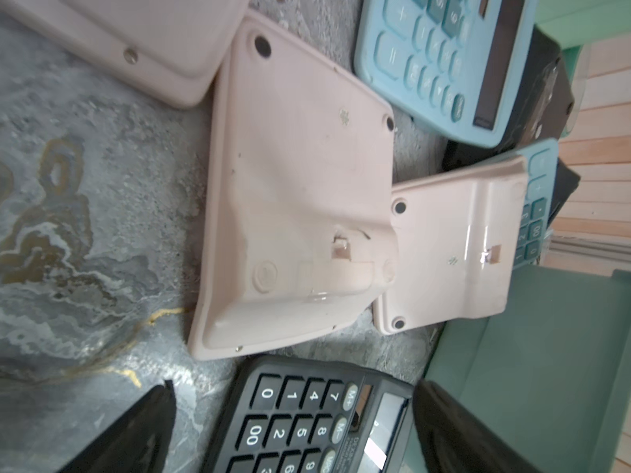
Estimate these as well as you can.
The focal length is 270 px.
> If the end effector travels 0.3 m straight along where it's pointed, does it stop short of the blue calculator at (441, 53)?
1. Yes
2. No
2
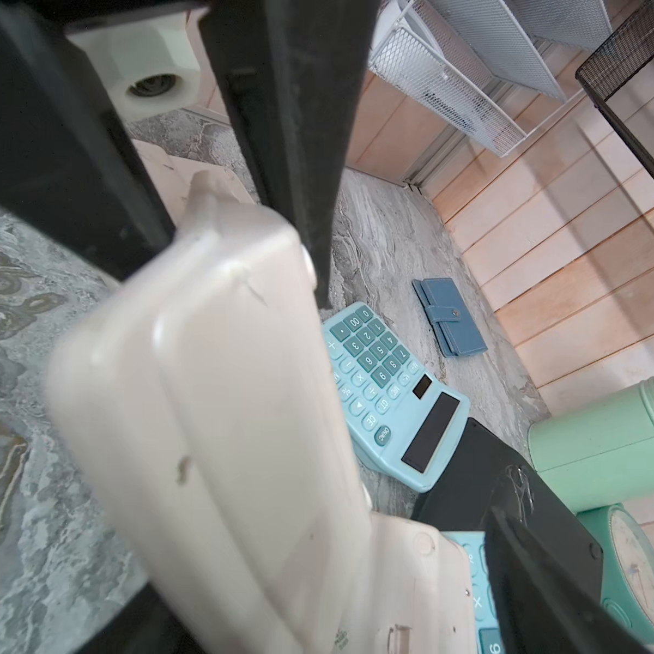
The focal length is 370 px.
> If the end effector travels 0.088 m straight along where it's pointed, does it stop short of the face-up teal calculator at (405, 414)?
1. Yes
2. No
1
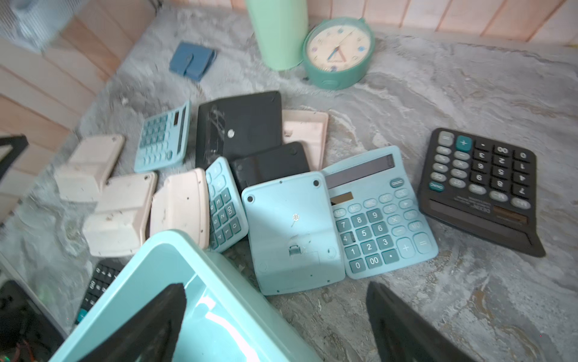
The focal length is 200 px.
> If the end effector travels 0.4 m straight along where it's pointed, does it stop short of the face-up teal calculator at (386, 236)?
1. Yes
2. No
2
